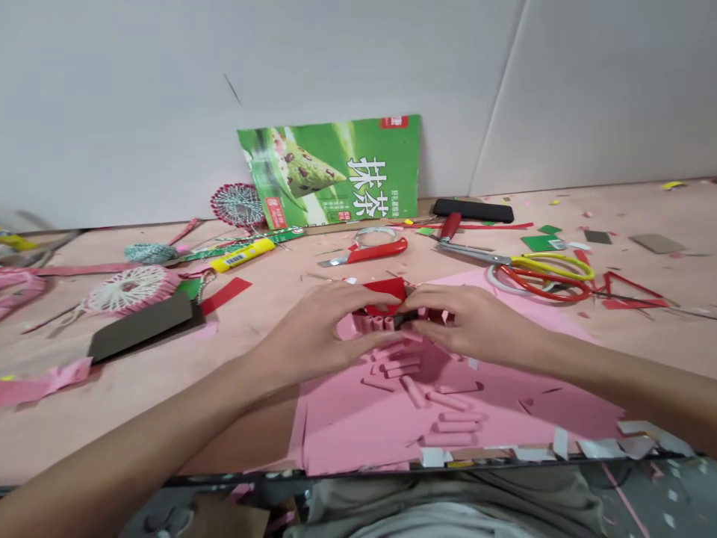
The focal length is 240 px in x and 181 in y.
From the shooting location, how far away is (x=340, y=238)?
0.492 meters

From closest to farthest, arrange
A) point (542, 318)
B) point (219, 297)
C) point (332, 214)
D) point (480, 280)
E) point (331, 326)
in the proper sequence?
point (331, 326) < point (542, 318) < point (480, 280) < point (219, 297) < point (332, 214)

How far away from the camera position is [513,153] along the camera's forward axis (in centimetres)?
44.5

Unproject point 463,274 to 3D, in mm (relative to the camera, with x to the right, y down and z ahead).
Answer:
(171, 13, 369)

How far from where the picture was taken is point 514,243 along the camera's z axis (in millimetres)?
411

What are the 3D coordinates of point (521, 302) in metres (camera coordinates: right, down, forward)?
(0.229, 0.063, 0.309)

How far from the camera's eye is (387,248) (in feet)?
1.432

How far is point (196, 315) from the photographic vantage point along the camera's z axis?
1.264 feet

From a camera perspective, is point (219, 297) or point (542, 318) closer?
point (542, 318)

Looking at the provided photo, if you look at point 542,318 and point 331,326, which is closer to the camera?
point 331,326

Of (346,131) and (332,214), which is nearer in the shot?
(346,131)

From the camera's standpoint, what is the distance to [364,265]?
0.417m

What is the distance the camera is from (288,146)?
1.475 feet

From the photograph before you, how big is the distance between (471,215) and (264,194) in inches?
17.15

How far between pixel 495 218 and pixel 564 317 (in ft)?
0.965

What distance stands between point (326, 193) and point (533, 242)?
426mm

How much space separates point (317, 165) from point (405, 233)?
24.2 cm

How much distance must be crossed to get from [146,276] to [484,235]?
0.612 m

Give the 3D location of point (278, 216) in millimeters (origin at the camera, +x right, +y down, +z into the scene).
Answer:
(-170, -148, 528)

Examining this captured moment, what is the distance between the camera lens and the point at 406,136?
1.374 feet

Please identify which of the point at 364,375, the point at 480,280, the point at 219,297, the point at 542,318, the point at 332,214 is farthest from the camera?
the point at 332,214

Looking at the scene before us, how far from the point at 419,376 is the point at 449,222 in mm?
367

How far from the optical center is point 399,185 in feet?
1.556
